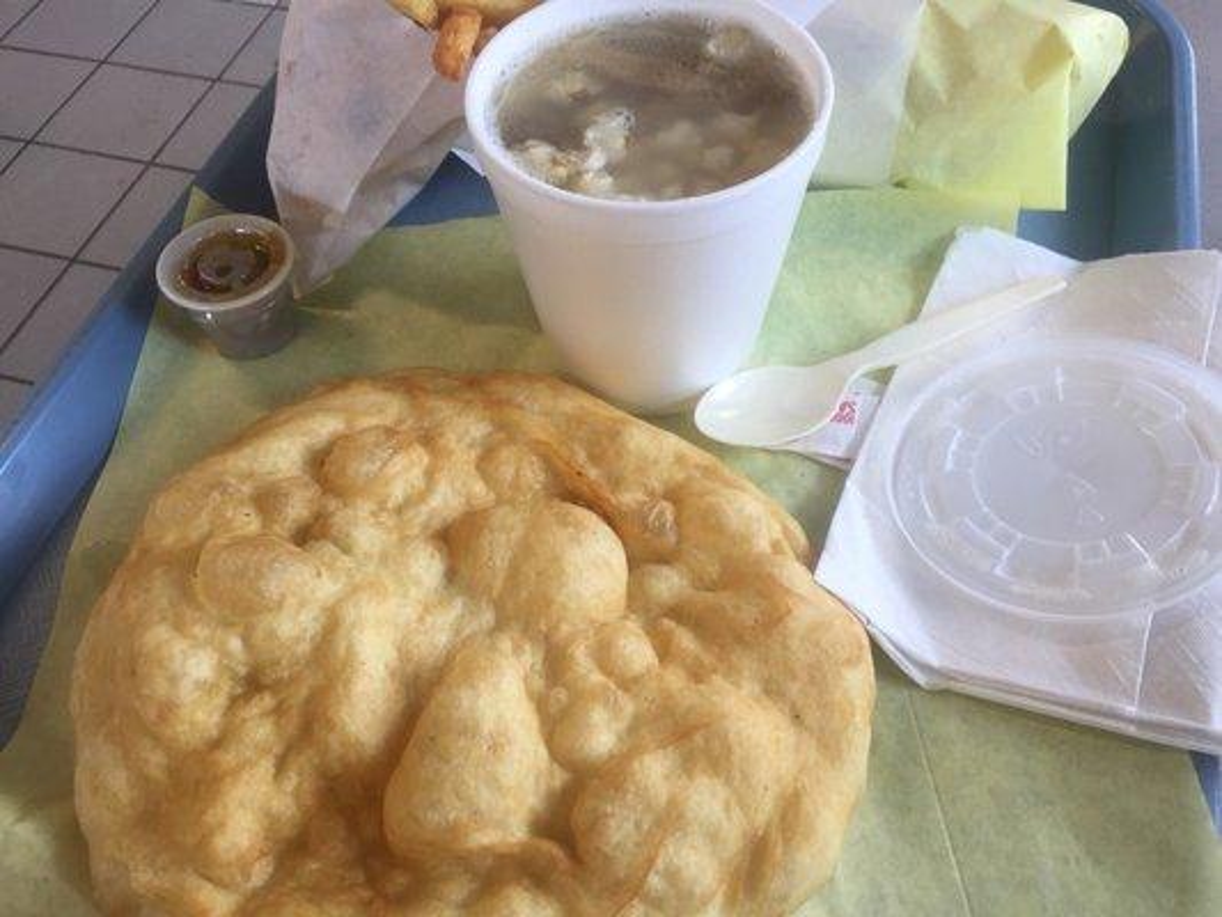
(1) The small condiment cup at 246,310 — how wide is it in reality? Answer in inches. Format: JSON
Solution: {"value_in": 2.0}
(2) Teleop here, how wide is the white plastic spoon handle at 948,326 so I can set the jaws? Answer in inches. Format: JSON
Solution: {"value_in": 0.4}
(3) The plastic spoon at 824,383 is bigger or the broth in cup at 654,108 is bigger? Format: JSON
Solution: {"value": "plastic spoon"}
